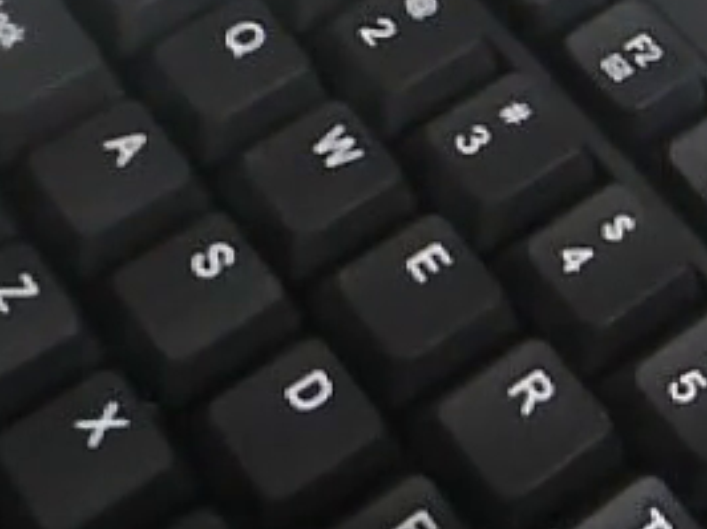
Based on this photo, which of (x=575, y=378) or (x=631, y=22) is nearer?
(x=575, y=378)

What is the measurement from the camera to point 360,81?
0.156 meters

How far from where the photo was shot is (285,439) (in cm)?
13.5

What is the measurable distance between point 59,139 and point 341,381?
0.045m

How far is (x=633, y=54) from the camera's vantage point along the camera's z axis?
0.503 feet

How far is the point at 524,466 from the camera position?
131 mm

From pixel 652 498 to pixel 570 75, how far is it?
5.3cm

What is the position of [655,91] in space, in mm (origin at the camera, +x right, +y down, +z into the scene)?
(35, -20, 150)

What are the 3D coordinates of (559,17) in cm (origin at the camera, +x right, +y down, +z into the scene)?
(2.5, -3.0, 15.8)

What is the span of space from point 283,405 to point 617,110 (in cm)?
5.1

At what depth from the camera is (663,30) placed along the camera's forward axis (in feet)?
0.508

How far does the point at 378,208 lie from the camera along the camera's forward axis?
0.147 meters

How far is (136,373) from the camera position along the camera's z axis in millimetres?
143

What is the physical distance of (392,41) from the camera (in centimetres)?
15.7

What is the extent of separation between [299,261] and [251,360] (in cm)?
1.2

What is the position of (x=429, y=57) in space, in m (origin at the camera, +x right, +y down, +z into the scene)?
(0.009, -0.024, 0.156)

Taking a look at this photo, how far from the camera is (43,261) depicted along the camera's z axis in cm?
14.8

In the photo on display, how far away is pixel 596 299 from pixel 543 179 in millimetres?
16

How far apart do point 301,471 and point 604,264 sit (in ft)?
0.130
